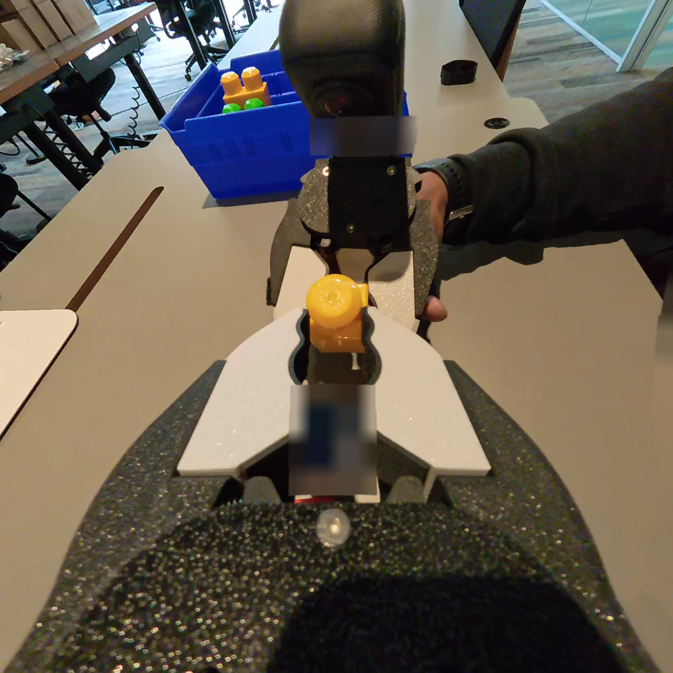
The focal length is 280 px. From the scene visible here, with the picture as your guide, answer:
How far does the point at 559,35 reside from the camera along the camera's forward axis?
253.5 cm

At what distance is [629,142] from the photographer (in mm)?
228

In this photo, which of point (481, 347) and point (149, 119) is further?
point (149, 119)

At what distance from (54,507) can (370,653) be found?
0.966 feet

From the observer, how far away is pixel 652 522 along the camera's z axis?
0.529 feet

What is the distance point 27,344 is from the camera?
1.010 feet

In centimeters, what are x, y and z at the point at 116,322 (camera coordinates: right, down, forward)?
(-24.2, -1.6, 31.1)

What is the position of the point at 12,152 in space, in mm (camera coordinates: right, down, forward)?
(-3344, -1899, 2917)

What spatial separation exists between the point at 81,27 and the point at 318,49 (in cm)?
301.8

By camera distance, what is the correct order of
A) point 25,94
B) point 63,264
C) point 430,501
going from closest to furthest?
point 430,501
point 63,264
point 25,94

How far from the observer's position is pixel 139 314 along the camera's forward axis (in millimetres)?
313

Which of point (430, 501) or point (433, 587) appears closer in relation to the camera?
point (433, 587)

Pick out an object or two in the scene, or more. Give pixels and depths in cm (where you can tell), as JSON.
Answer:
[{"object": "blue bin", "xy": [247, 149], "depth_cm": 35.0}, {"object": "white board", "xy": [29, 349], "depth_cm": 30.4}, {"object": "orange block", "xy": [244, 89], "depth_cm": 41.9}, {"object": "black ring", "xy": [459, 73]}]

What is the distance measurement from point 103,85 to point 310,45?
2999mm

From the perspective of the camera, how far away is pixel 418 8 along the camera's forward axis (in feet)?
3.024

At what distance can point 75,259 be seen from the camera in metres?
0.388

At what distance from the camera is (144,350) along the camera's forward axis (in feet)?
0.934

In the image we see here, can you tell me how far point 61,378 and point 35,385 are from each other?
0.080ft
